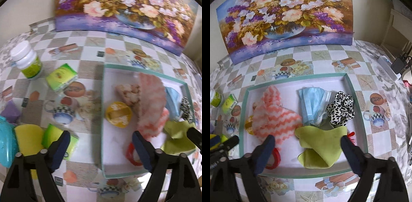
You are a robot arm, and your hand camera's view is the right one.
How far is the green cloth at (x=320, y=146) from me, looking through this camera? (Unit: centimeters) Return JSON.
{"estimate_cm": 12.9}
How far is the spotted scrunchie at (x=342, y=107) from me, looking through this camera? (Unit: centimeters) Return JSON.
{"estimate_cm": 19.7}
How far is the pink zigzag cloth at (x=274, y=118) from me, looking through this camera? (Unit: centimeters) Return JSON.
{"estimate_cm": 17.1}
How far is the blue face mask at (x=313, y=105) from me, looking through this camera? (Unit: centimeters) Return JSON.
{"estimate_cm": 20.2}
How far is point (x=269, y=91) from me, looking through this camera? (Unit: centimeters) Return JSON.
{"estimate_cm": 18.1}
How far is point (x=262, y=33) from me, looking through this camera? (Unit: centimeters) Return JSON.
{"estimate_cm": 28.5}
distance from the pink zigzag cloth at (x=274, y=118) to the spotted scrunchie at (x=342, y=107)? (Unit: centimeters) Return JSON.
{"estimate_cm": 14.2}
